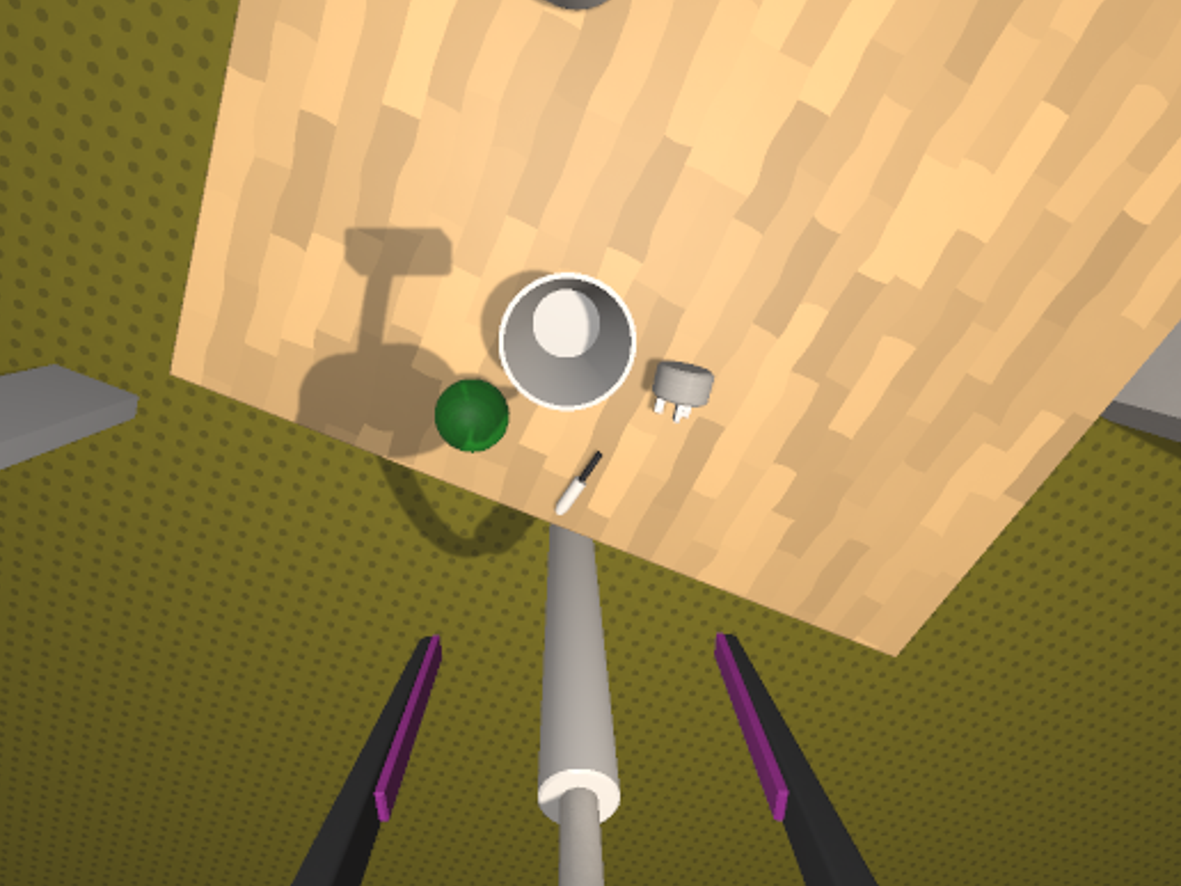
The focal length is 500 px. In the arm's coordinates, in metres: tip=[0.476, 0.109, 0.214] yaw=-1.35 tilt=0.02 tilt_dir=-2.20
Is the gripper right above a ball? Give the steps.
Ball: at (472, 415)
Where the gripper would land: (568, 401)
Error right in the picture ~ -0.068 m
Error up in the picture ~ -0.019 m
Picture right, in the arm's axes = (cos(yaw), sin(yaw)) = (cos(-1.35), sin(-1.35)) = (0.219, -0.976)
Picture up, in the arm's axes = (-sin(yaw), cos(yaw)) = (0.976, 0.219)
Move = error right * picture right + error up * picture up = -0.068 * (0.219, -0.976) + (-0.019) * (0.976, 0.219) = (-0.033, 0.062) m
Target = tip + move = (0.476, 0.109) + (-0.033, 0.062) = (0.443, 0.171) m
Length of the move = sqrt((-0.033)**2 + 0.062**2) = 0.070 m
Lined up (within 0.02 m)? 0.070 >= 0.02, so no
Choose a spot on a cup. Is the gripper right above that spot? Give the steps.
Cup: at (566, 342)
Where the gripper would land: (568, 401)
Error right in the picture ~ 0.000 m
Error up in the picture ~ 0.023 m
Picture right, in the arm's axes = (cos(yaw), sin(yaw)) = (cos(-1.35), sin(-1.35)) = (0.219, -0.976)
Picture up, in the arm's axes = (-sin(yaw), cos(yaw)) = (0.976, 0.219)
Move = error right * picture right + error up * picture up = 0.000 * (0.219, -0.976) + 0.023 * (0.976, 0.219) = (0.022, 0.005) m
Target = tip + move = (0.476, 0.109) + (0.022, 0.005) = (0.498, 0.114) m
Length of the move = sqrt(0.022**2 + 0.005**2) = 0.023 m
Lined up (within 0.02 m)? 0.023 >= 0.02, so no
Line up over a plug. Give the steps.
Plug: at (680, 388)
Where the gripper would land: (568, 401)
Error right in the picture ~ 0.082 m
Error up in the picture ~ -0.005 m (measured parallel to the ground, though from here the point appears above the landing spot)
Picture right, in the arm's axes = (cos(yaw), sin(yaw)) = (cos(-1.35), sin(-1.35)) = (0.219, -0.976)
Picture up, in the arm's axes = (-sin(yaw), cos(yaw)) = (0.976, 0.219)
Move = error right * picture right + error up * picture up = 0.082 * (0.219, -0.976) + (-0.005) * (0.976, 0.219) = (0.013, -0.081) m
Target = tip + move = (0.476, 0.109) + (0.013, -0.081) = (0.489, 0.028) m
Length of the move = sqrt(0.013**2 + (-0.081)**2) = 0.082 m
Lined up before the move (within 0.02 m)? 0.082 >= 0.02, so no
